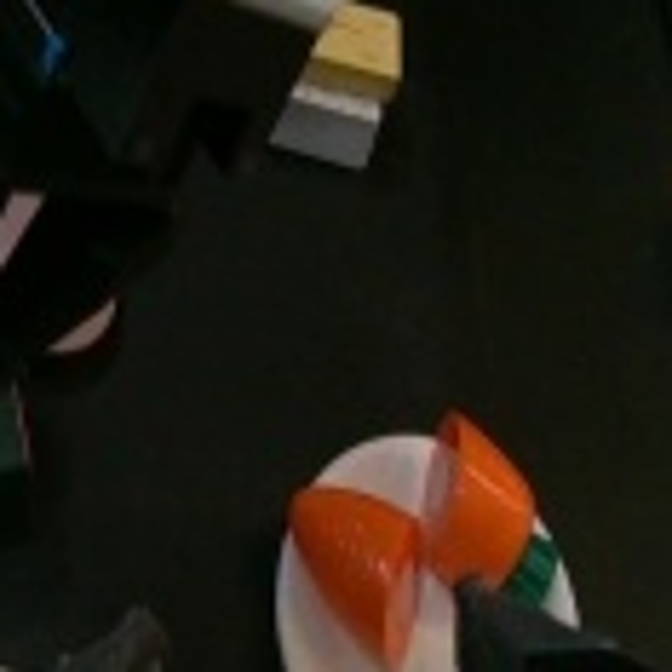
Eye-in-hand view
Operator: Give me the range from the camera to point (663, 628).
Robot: 33.9 centimeters
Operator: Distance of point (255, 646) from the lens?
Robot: 29.0 centimeters
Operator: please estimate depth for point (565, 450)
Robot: 36.0 centimeters
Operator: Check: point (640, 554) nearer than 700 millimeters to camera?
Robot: yep
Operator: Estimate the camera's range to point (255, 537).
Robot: 30.7 centimeters
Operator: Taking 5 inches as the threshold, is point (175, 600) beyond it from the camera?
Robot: yep
